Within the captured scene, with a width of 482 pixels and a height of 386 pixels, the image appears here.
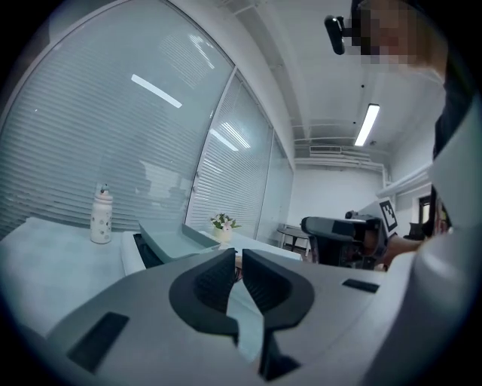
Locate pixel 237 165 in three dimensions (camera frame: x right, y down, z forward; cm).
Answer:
(-4.2, -25.2, 105.0)

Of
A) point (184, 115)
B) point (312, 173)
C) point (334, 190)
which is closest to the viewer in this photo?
point (184, 115)

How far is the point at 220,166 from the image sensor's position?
2.903 feet

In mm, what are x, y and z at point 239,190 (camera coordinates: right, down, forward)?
(-14, -19, 1123)

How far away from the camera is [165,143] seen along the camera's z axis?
1.698ft

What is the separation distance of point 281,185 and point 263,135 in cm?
122.8

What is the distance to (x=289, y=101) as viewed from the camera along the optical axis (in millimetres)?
2169

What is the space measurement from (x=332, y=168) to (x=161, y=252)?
426.4 cm

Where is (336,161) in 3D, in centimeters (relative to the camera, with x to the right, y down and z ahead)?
(274.5, -88.5, 267.6)

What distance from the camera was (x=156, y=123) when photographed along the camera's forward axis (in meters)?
0.45

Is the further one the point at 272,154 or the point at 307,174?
the point at 307,174

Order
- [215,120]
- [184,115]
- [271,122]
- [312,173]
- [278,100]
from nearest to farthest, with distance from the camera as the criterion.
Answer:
[184,115] → [215,120] → [271,122] → [278,100] → [312,173]

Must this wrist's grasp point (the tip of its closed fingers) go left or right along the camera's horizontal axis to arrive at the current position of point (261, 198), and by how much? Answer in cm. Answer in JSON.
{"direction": "right", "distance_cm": 26.4}

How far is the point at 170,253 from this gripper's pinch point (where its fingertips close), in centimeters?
24.8

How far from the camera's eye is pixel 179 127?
0.56 metres

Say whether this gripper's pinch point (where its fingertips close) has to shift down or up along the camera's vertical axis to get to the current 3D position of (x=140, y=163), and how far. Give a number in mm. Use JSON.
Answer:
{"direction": "up", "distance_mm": 192}

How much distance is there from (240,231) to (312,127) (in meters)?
3.30

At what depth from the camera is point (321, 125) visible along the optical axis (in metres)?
2.33

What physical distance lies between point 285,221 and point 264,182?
2020 mm

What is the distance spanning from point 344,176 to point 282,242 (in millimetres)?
2789

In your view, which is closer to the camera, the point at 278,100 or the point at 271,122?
the point at 271,122

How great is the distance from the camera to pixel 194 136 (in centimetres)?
65.4

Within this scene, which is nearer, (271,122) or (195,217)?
(195,217)

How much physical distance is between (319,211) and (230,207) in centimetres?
313.7

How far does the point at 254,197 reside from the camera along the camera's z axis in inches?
55.33

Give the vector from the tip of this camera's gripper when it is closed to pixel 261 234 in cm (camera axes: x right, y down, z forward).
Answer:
(29.8, 59.9, 158.8)

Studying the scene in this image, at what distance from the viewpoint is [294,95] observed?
77.96 inches
